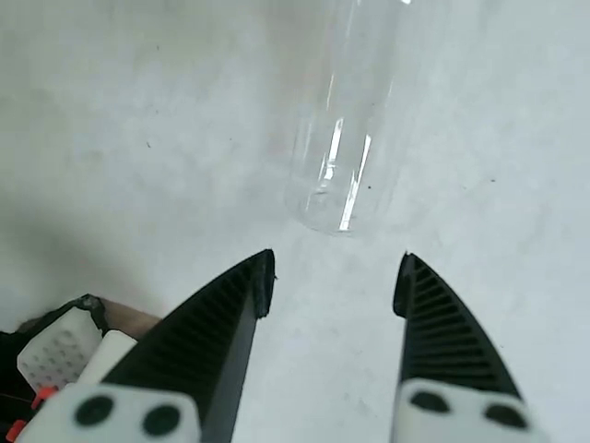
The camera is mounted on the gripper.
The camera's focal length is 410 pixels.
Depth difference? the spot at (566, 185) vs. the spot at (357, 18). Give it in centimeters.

2.4

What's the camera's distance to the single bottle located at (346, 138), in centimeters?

17.9

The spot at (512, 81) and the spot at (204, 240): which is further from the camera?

spot at (204, 240)

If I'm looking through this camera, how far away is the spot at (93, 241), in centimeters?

21.3

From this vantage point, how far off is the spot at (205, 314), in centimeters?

10.5

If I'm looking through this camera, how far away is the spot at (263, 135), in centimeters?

18.1

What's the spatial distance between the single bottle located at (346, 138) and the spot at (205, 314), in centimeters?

10.4

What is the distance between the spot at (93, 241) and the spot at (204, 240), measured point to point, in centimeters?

5.8

